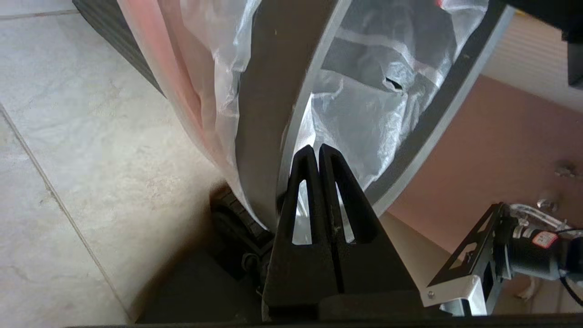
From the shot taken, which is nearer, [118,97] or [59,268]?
[118,97]

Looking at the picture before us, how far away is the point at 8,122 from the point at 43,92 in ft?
0.129

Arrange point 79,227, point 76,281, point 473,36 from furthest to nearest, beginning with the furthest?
point 76,281 > point 79,227 > point 473,36

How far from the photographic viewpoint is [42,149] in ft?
0.969

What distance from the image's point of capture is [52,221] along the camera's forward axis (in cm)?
34.7

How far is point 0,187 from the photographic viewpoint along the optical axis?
0.948 feet

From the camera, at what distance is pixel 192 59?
0.378ft

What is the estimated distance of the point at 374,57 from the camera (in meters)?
0.241

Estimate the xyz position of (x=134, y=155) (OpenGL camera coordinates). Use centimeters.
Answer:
(-20.2, 1.7, -37.7)

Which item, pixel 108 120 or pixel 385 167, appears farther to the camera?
pixel 108 120

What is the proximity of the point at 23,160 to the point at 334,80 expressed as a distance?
31.1cm

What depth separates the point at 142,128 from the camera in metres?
0.366

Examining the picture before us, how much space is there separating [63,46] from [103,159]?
13.3 cm

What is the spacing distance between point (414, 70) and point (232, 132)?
19.5 centimetres

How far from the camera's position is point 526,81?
0.675 m

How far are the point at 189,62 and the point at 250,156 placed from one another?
0.045 meters

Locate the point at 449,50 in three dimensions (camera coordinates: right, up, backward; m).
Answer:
(0.130, 0.096, -0.239)

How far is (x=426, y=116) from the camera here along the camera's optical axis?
0.837 feet

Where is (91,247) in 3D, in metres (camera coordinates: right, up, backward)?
(-0.281, -0.111, -0.411)

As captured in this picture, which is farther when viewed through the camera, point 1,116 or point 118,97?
point 118,97

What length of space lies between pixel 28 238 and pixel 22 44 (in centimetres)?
22.3

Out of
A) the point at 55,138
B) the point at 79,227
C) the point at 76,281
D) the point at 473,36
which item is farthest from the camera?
the point at 76,281

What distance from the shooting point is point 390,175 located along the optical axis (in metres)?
0.246
